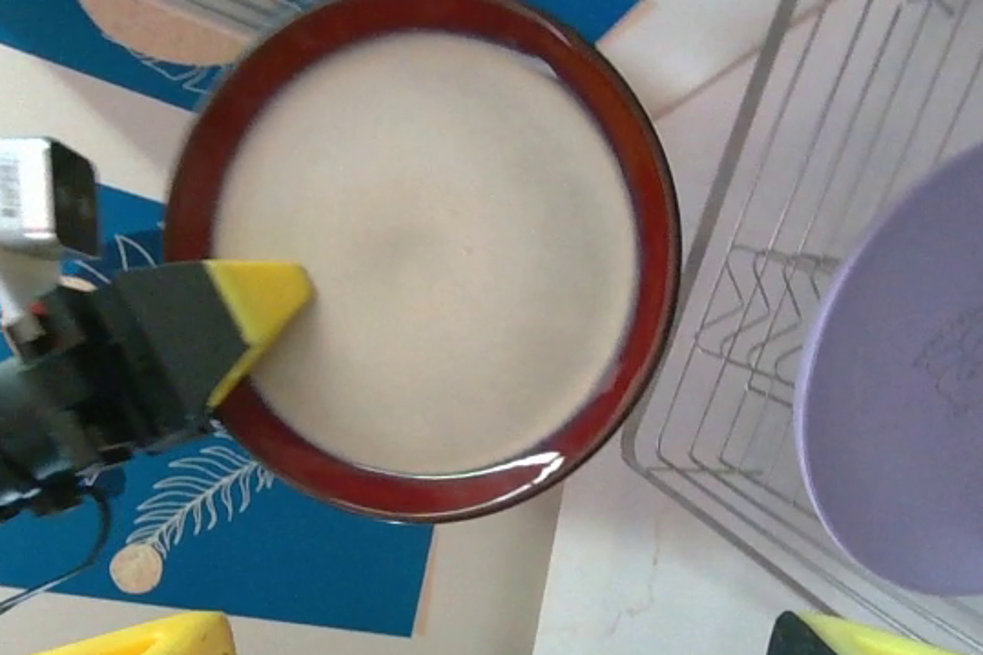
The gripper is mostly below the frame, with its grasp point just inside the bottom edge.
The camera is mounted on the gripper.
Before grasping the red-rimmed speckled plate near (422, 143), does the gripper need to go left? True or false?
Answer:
true
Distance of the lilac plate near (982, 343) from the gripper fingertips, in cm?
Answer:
around 27.9 cm
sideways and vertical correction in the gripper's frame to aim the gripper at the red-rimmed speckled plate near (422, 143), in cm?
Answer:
left: 3.2 cm and up: 3.3 cm
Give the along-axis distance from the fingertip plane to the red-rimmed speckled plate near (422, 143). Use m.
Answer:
around 0.222 m
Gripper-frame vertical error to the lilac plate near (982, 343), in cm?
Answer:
down: 4.0 cm
